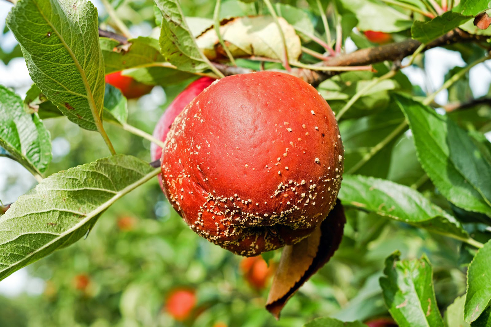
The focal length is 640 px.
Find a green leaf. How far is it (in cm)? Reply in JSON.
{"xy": [397, 204], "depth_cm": 30.4}
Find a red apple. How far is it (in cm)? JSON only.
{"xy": [254, 161], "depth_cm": 23.7}
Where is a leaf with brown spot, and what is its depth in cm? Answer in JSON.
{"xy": [305, 260], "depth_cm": 28.5}
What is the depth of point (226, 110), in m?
0.243
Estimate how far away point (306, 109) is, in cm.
24.5
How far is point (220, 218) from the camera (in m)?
0.247
